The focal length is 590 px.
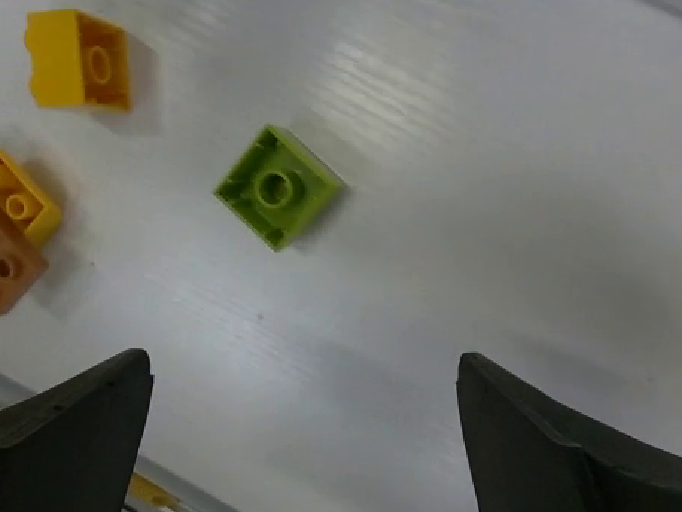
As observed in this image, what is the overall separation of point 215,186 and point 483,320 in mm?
115

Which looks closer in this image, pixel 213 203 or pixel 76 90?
pixel 76 90

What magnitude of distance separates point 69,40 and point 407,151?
0.404ft

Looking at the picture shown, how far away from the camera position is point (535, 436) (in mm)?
93

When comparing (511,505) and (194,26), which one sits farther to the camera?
(194,26)

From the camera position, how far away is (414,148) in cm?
21.3

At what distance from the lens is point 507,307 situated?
0.708ft

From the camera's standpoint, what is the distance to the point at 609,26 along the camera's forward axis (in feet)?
0.644

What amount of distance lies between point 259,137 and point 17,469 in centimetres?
14.1

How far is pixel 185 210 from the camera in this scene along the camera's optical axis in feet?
0.766

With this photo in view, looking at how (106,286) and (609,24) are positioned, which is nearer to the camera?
(609,24)

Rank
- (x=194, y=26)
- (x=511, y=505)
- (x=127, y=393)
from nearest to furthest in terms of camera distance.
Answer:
1. (x=511, y=505)
2. (x=127, y=393)
3. (x=194, y=26)

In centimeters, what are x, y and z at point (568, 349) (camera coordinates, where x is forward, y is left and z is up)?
(21.4, -8.3, -3.4)

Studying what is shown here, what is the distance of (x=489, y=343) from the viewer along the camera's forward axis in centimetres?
21.9

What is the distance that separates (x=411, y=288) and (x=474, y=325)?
2.7 centimetres

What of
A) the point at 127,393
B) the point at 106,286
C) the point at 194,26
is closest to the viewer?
the point at 127,393

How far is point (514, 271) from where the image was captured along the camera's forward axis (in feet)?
0.700

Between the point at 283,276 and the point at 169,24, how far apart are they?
0.105 m

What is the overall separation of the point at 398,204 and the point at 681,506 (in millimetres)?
169

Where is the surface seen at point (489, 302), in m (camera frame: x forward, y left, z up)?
(0.217, -0.055, -0.017)

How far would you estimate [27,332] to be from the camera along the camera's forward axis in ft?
0.842

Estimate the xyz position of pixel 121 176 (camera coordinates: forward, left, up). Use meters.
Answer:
(0.237, 0.089, 0.032)

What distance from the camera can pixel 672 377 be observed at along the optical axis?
208 millimetres
